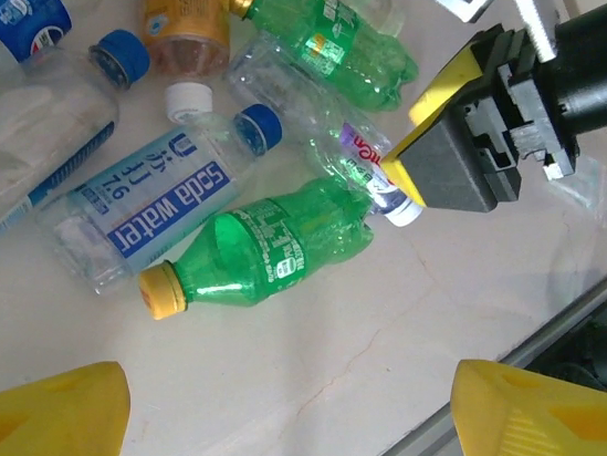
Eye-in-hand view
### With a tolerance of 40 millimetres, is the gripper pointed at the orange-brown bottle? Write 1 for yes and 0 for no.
0

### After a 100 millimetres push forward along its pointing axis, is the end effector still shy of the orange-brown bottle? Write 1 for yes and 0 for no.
1

